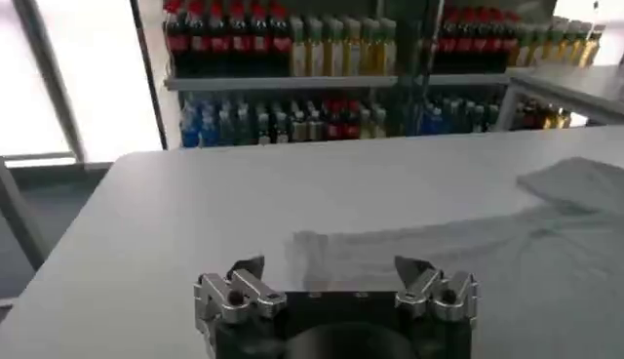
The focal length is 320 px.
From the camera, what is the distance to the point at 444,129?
57.54 inches

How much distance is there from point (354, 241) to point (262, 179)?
0.17 m

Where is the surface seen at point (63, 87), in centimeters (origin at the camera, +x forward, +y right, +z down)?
(163.0, -127.3, -49.2)

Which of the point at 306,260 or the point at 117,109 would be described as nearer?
the point at 306,260

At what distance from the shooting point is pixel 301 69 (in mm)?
1225

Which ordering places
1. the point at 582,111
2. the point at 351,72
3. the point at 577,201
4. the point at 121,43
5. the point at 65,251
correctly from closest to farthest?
the point at 65,251, the point at 577,201, the point at 582,111, the point at 351,72, the point at 121,43

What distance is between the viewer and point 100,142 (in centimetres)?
182.8

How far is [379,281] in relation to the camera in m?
0.30

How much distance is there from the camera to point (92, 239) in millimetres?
339

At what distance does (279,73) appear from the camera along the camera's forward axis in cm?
121.6

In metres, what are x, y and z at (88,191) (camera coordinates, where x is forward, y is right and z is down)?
(1.783, -1.256, 0.045)

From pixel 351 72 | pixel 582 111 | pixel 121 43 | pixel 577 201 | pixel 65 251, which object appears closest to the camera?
pixel 65 251

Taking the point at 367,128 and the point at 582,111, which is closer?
the point at 582,111

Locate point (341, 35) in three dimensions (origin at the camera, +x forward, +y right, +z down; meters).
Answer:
(1.217, 0.109, -0.562)

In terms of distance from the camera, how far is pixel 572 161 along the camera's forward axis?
531mm

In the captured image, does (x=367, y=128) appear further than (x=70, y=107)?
No

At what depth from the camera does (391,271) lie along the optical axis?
31.4 cm

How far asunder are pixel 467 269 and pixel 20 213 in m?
1.15

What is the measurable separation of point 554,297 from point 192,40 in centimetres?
118.9

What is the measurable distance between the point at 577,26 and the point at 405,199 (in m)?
1.61

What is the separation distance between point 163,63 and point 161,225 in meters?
1.00

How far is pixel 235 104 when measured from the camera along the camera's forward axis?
1341 mm

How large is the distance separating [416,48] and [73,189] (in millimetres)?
1917
